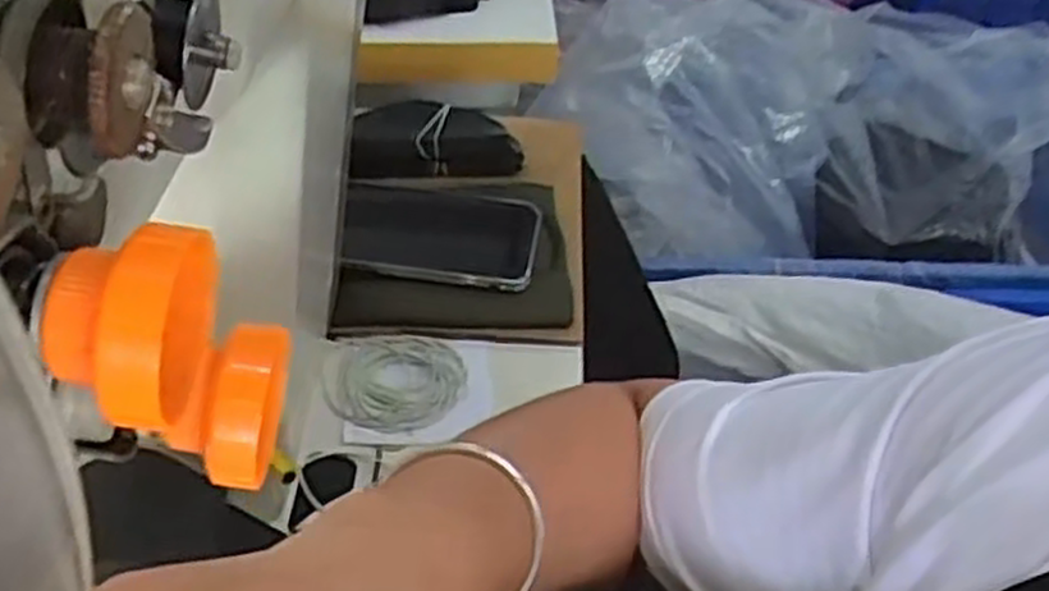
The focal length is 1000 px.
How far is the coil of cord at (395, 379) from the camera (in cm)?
57.9
